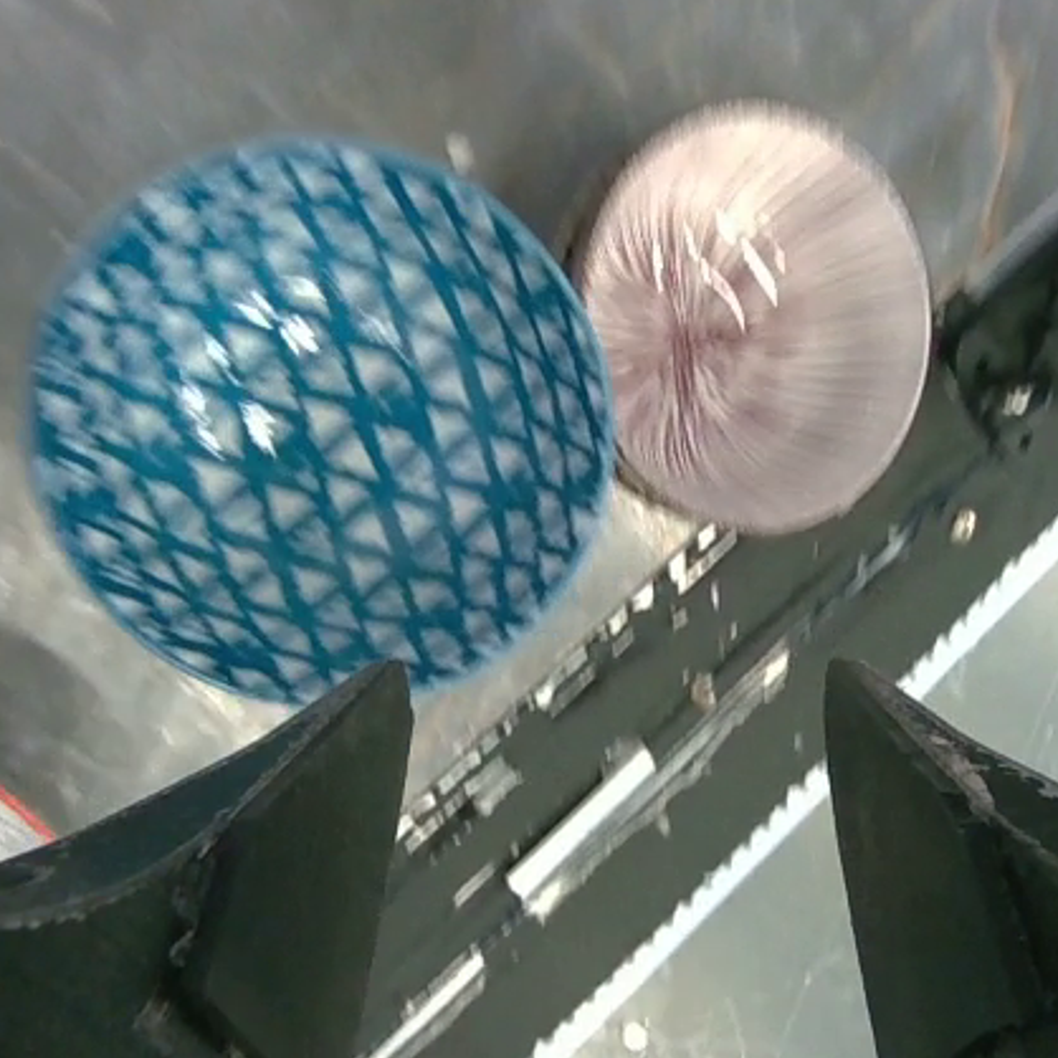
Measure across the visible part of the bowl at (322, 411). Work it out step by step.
Real size ~ 11.6 cm
Opposite edges: (33, 449), (609, 388)
Size in the image = sqrt((609 - 33)**2 + (449 - 388)**2) = 579 px
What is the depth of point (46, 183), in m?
0.259
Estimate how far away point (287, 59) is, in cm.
27.3
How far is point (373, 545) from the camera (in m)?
0.250
